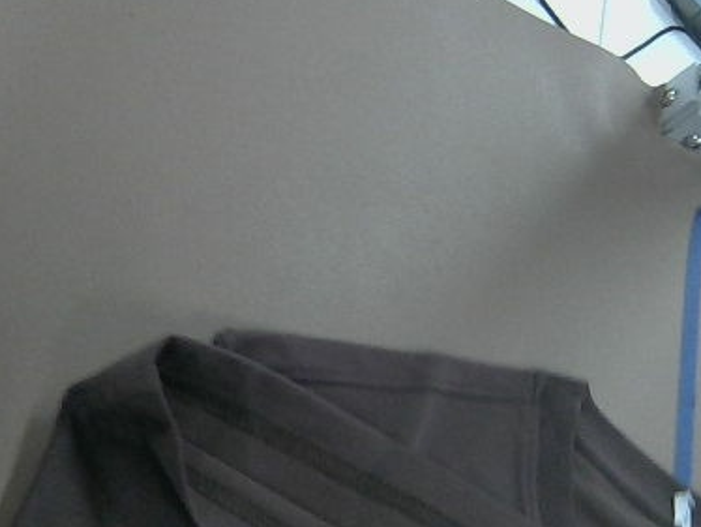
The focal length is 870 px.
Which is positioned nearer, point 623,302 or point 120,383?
point 120,383

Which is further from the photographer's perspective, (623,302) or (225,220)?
(623,302)

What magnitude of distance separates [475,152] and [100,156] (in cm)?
16.3

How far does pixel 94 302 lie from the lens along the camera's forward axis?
10.89 inches

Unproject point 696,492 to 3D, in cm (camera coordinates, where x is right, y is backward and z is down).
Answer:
(14.7, -36.7, 9.7)

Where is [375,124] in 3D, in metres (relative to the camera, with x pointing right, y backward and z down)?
(0.010, -0.362, -0.056)

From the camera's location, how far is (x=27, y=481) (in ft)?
0.809

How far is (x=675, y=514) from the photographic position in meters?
0.357

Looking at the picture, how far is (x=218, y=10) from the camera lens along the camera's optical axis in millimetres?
346

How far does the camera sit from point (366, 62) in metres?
0.373

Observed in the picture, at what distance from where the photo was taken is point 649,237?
1.358ft

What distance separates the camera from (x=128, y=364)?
27.4cm

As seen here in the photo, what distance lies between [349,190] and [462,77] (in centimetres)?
9.1

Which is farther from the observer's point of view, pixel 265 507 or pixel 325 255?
pixel 325 255

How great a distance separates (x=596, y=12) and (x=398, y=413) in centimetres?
43.9

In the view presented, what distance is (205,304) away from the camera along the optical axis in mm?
294

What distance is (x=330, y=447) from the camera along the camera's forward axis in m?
0.294

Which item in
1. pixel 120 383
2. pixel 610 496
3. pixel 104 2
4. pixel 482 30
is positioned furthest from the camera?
pixel 482 30

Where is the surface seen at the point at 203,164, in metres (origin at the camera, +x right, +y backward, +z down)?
(-0.053, -0.316, -0.036)

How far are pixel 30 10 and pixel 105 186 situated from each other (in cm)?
6.9

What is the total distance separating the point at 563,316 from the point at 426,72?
0.121 metres

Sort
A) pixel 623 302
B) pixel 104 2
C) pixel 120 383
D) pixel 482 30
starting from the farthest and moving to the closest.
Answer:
pixel 482 30 > pixel 623 302 > pixel 104 2 > pixel 120 383

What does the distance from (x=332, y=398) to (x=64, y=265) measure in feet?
0.327
